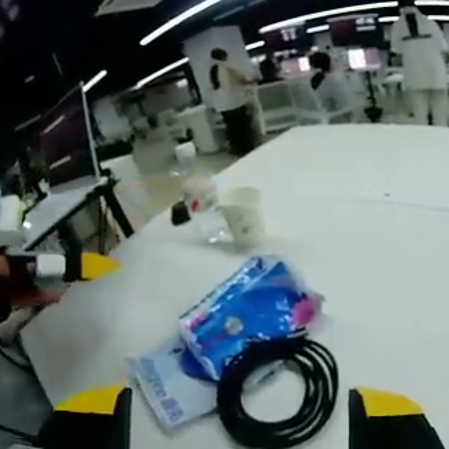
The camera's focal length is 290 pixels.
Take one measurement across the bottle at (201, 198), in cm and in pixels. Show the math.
Physical span ≈ 18.0 cm
Edges: (187, 142), (212, 241)
Span in pixels = √((212 - 187)² + (241 - 142)²) = 102 px
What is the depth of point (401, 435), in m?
0.062
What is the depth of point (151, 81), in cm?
458.7
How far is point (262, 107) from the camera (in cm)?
276.5
